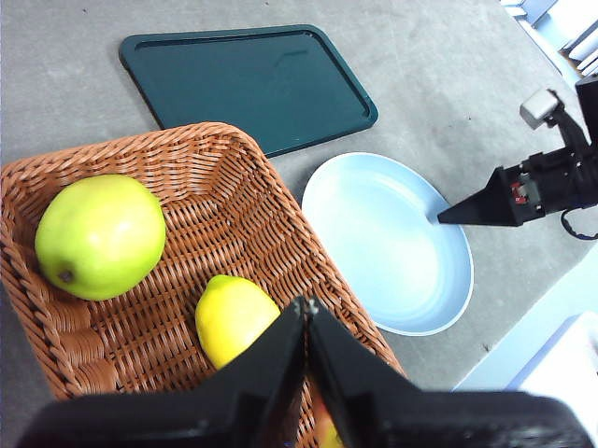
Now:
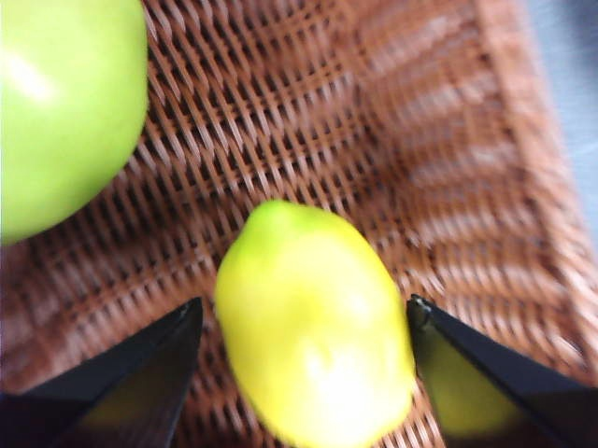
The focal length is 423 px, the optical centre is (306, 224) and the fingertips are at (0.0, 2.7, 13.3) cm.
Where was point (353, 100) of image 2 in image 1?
[242, 248]
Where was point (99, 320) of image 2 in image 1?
[128, 359]
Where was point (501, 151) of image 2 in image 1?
[302, 251]
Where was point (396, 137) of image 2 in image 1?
[264, 260]
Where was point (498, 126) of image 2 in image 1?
[299, 241]
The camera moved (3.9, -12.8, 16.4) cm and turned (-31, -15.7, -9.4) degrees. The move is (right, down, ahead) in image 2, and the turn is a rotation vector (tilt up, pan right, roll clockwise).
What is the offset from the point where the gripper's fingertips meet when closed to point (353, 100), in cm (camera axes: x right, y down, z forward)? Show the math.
Same point in image 1: (242, 248)
Lens distortion: small
Corrected for the turn = (242, 248) rotated by (31, 15.7, 9.4) degrees = (378, -1)
Disparity in y = -1 - 100 = -101 px
Pixels from centre = -1 - 224 = -225 px
Depth = (focal length * move down - pixels from centre * move ahead) / disparity = (423 * (-12.8) - (-225) * 16.4) / (-101) = (-5414.4 - (-3690)) / (-101) = -1724.4 / (-101) = 17.1 cm
Right of the camera = (x - centre x) * depth / focal length = (353 - 306) * 17.1 / 423 = 1.9 cm
Down from the camera = (y - centre y) * depth / focal length = (100 - 224) * 17.1 / 423 = -5.0 cm
Offset = (right, down, depth) - fingertips = (1.9, -5.0, 17.1) - (0.0, 2.7, 13.3) = (1.9, -7.7, 3.8) cm
Between the fingers? no
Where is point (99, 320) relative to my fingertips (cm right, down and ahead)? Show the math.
Same point in image 1: (128, 359)
Lens distortion: small
Corrected for the turn = (128, 359) rotated by (31, 15.7, 9.4) degrees = (256, 103)
Disparity in y = 103 - 320 = -217 px
Pixels from centre = 103 - 224 = -121 px
Depth = (focal length * move down - pixels from centre * move ahead) / disparity = (423 * (-12.8) - (-121) * 16.4) / (-217) = (-5414.4 - (-1984.4)) / (-217) = -3430 / (-217) = 15.8 cm
Right of the camera = (x - centre x) * depth / focal length = (99 - 306) * 15.8 / 423 = -7.7 cm
Down from the camera = (y - centre y) * depth / focal length = (320 - 224) * 15.8 / 423 = 3.6 cm
Offset = (right, down, depth) - fingertips = (-7.7, 3.6, 15.8) - (0.0, 2.7, 13.3) = (-7.7, 0.9, 2.5) cm
Between the fingers? no
